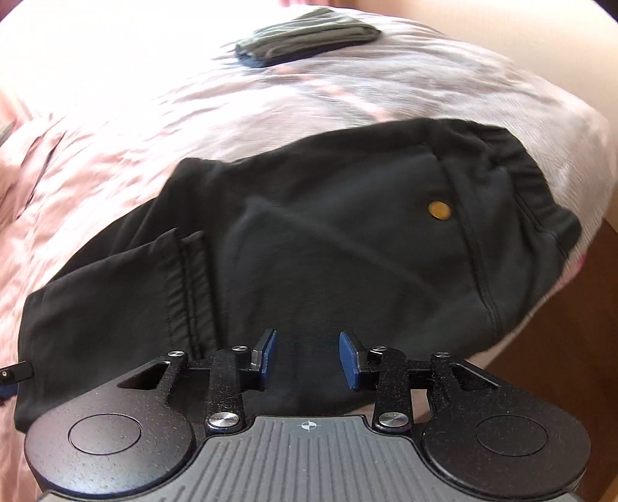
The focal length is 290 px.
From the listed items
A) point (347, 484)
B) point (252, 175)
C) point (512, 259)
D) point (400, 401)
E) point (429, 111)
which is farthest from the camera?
point (429, 111)

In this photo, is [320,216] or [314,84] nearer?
[320,216]

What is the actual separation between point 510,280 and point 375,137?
0.545ft

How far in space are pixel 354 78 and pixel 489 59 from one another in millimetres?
327

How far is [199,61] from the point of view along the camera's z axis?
59.7cm

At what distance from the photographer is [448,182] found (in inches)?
7.91

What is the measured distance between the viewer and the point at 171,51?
0.721 meters

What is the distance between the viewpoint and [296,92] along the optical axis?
0.379m

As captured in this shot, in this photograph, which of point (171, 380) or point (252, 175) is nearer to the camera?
point (171, 380)

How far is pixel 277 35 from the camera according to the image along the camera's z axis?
1.591 feet

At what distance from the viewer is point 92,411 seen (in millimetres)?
47

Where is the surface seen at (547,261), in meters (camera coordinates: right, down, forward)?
(0.176, -0.003, 0.158)

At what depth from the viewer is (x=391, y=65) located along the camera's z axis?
0.404m

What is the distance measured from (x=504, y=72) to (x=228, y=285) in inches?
23.62

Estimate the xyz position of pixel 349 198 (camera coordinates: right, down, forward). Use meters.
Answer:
(0.030, -0.051, 0.212)

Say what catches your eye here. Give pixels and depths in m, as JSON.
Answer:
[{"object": "small round brass-coloured button", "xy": [439, 210], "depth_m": 0.193}]

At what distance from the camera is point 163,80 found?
22.28 inches

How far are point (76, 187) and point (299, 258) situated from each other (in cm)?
45.2
